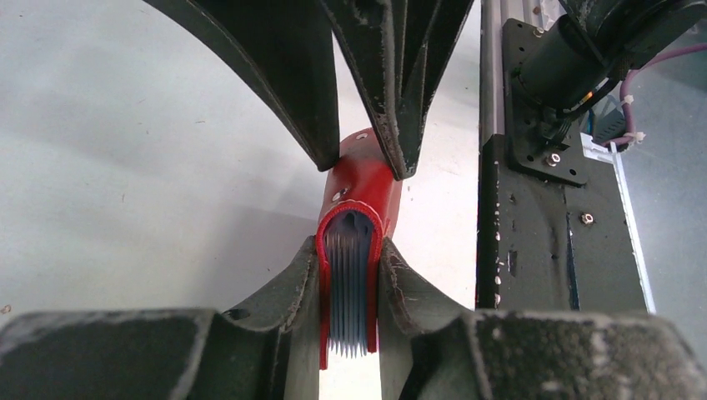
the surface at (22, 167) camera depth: 0.21 m
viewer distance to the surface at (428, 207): 0.26 m
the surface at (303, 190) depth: 0.24 m
